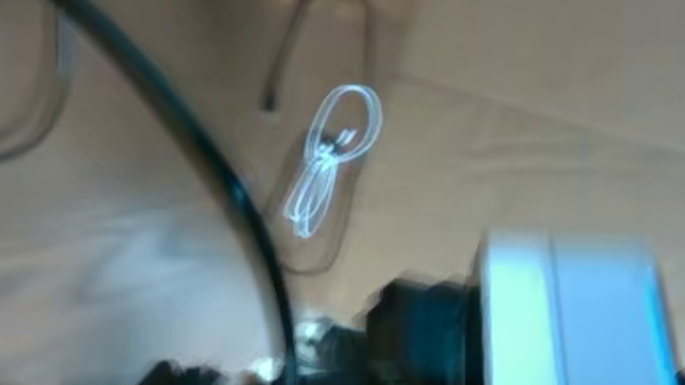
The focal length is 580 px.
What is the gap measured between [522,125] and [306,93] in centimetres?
34.6

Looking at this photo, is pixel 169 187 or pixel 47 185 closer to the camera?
pixel 47 185

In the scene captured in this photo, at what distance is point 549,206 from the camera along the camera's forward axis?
0.807m

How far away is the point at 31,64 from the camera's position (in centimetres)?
27.9

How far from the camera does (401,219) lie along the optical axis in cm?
88.2

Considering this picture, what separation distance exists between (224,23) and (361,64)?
1.028 feet

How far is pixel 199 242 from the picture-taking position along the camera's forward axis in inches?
19.62

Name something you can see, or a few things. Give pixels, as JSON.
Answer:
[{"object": "coiled white cable", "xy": [330, 174]}, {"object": "black cable", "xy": [199, 135]}]

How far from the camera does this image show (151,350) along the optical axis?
0.488m

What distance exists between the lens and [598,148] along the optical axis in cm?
77.4

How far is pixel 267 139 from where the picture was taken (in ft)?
1.802

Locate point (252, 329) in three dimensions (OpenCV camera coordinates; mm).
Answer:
(-109, 164, 687)

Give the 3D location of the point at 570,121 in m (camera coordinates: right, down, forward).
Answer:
(0.294, -0.092, 0.781)

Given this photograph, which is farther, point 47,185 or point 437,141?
point 437,141

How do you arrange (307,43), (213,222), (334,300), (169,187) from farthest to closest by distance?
(334,300), (307,43), (213,222), (169,187)

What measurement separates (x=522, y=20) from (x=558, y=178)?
21.3 centimetres

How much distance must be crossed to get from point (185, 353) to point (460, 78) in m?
0.521

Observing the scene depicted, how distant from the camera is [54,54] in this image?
0.289m
